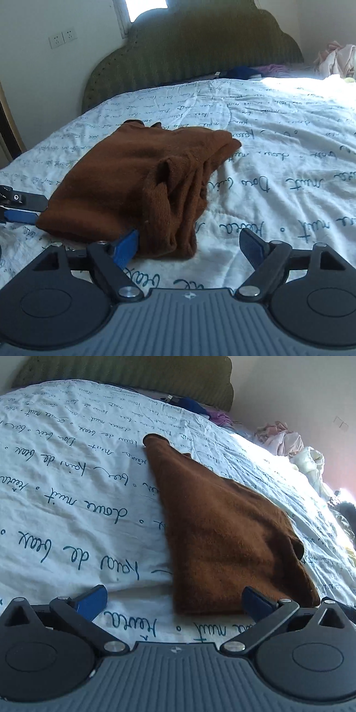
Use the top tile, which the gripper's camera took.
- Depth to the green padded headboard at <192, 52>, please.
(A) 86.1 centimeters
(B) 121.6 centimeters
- (B) 121.6 centimeters
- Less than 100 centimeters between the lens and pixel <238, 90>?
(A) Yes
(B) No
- (A) Yes
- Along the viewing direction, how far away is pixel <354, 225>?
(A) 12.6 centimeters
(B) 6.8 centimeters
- (A) 12.6 centimeters
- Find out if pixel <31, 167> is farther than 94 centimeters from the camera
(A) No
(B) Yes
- (A) No
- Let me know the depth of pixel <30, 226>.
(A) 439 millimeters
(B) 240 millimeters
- (B) 240 millimeters
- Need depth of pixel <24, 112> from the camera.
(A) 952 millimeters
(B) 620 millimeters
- (A) 952 millimeters
